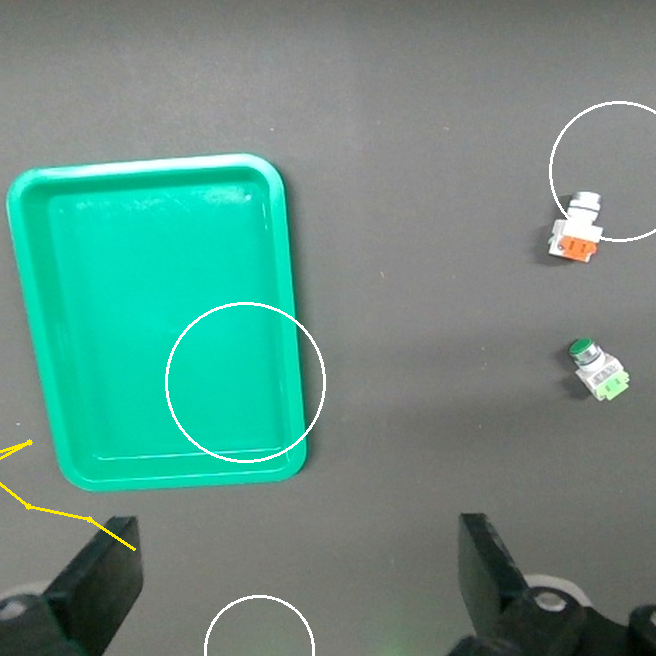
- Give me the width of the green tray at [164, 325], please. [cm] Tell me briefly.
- Best guess: 26.8 cm.
